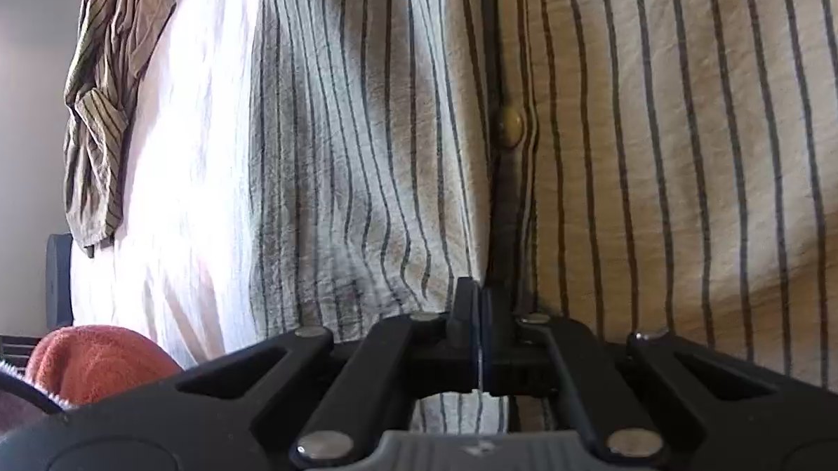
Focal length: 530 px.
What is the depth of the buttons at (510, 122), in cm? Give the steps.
True size ≈ 1.5 cm
Endpoints: (510, 106), (510, 149)
Apparent size = 149 - 106 = 43 px
Distance from the camera = focal length × true size / apparent size = 530 × 1.5 / 43 = 18.5 cm
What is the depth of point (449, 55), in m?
0.176
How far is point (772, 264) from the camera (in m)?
0.123
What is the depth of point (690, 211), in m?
0.138
